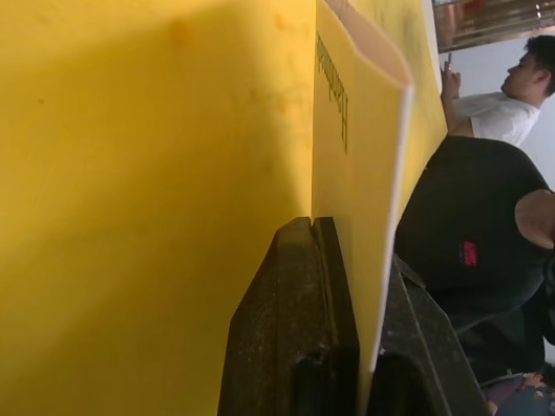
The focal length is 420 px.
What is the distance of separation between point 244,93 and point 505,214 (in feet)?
3.055

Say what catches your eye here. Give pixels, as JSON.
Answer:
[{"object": "person", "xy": [504, 103]}]

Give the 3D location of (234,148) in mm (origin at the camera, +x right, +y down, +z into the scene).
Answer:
(-10, -15, 101)

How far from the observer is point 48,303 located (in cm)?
6.9

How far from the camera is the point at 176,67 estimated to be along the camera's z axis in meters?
0.089

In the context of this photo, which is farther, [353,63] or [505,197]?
[505,197]

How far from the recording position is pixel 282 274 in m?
0.069

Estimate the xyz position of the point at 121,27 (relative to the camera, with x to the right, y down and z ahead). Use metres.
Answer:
(-0.030, -0.035, 0.080)

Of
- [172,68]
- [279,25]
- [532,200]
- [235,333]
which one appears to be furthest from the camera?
[532,200]

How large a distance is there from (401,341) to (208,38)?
0.257 ft

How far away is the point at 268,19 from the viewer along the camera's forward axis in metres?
0.116

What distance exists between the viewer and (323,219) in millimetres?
80

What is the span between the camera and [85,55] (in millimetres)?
74

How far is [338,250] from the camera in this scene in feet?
0.234

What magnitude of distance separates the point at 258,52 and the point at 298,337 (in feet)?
0.266

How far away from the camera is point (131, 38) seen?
82mm

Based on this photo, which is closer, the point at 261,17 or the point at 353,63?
the point at 353,63
